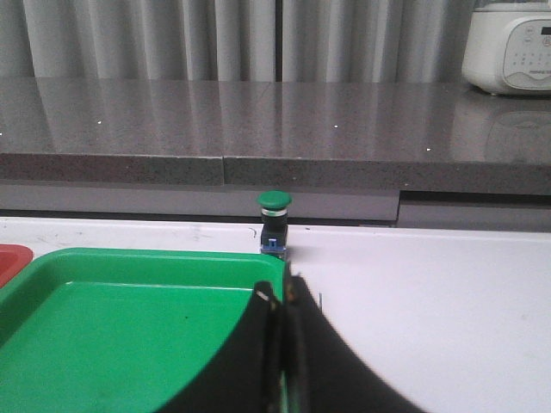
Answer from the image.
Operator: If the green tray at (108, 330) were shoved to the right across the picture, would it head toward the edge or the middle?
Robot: the middle
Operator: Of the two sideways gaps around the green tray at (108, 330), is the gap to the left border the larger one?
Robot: no
